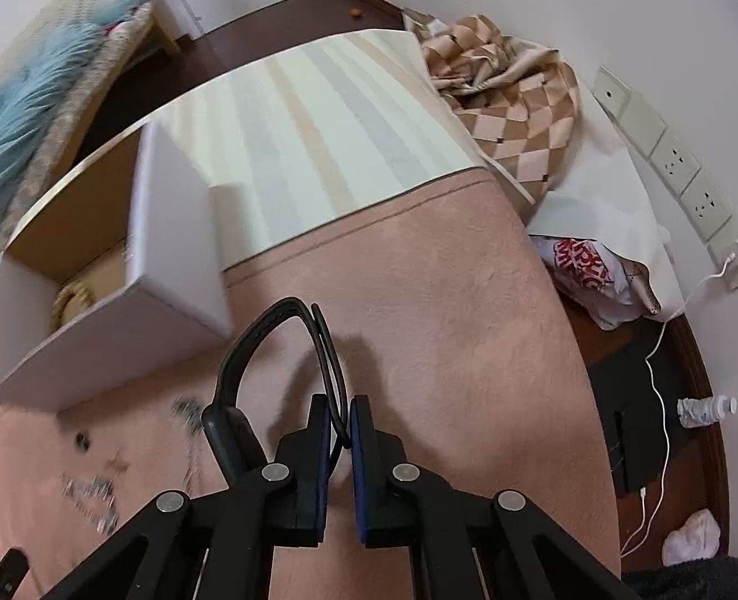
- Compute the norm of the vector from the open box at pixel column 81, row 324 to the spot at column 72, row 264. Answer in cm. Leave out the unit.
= 16
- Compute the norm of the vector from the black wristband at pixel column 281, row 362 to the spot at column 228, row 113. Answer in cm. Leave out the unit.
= 23
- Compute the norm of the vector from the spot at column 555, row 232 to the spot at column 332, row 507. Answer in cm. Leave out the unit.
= 52
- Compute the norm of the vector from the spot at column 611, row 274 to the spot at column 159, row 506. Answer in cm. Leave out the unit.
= 54
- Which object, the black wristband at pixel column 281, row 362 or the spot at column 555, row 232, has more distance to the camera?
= spot at column 555, row 232
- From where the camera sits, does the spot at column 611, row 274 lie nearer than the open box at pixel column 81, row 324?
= No
